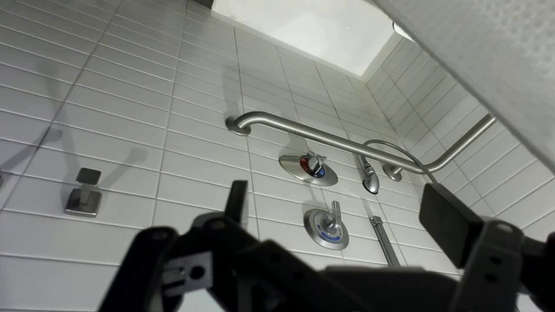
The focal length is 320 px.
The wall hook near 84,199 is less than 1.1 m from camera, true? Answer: yes
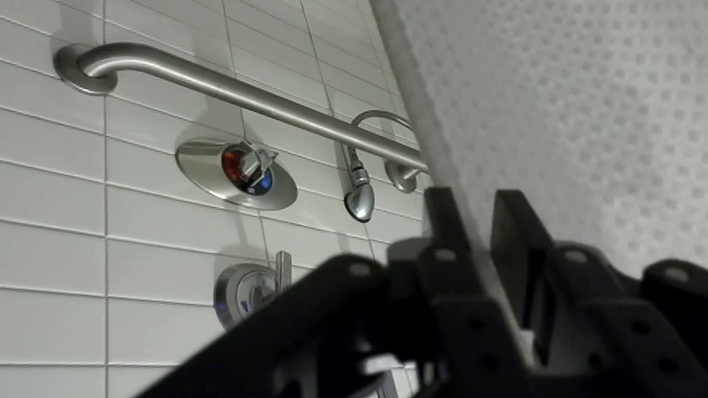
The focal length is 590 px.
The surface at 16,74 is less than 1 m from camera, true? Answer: yes
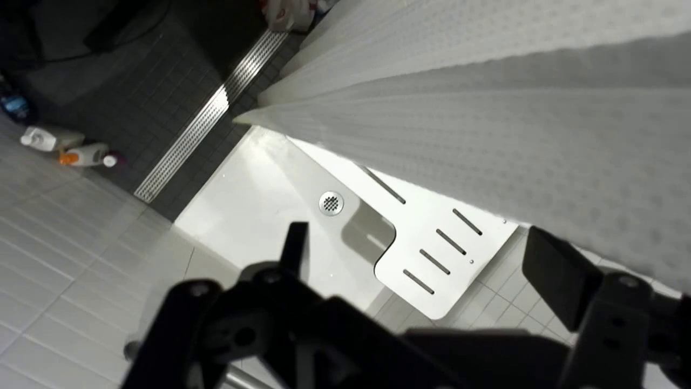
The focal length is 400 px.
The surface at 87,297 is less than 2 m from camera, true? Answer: yes
